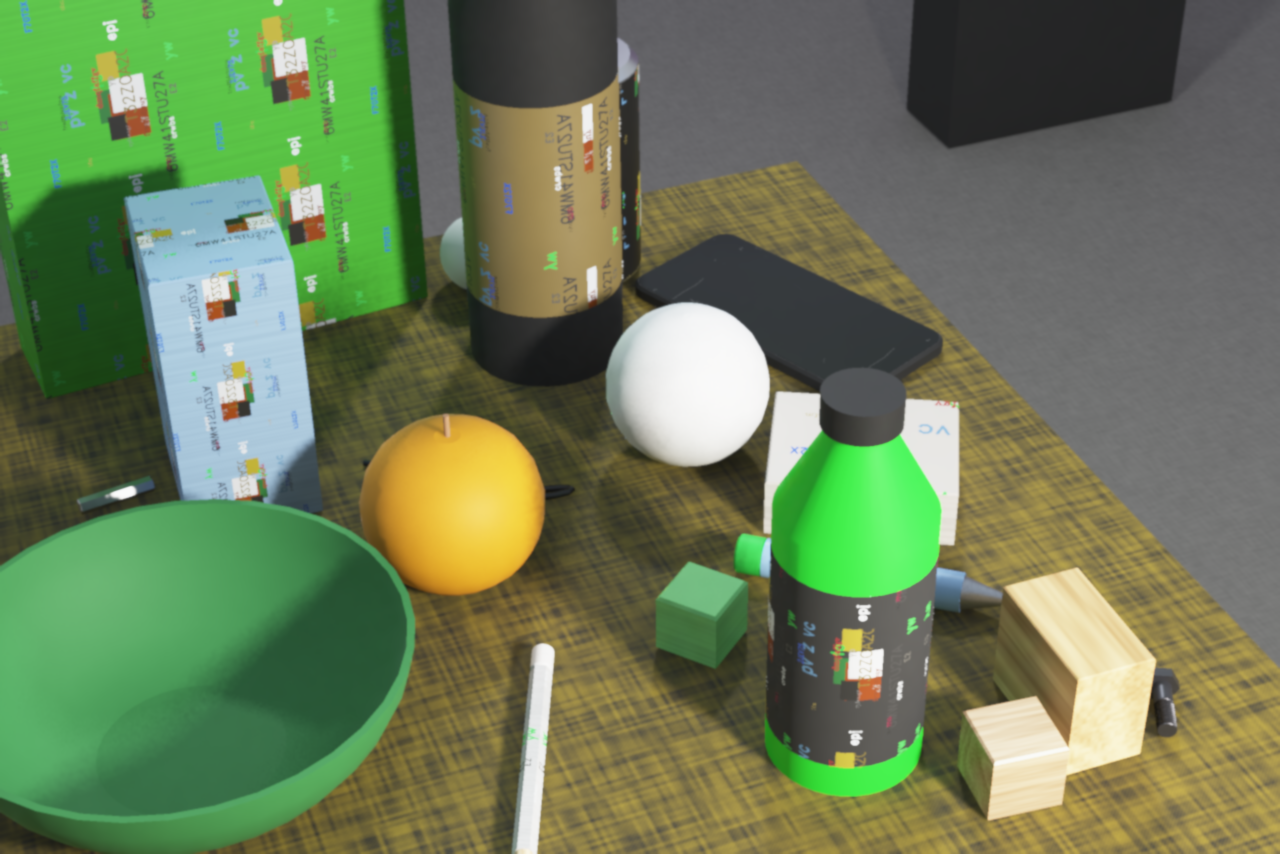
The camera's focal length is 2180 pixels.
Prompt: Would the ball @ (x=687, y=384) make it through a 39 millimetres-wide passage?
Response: nope

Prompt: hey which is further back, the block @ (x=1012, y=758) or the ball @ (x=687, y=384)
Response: the ball

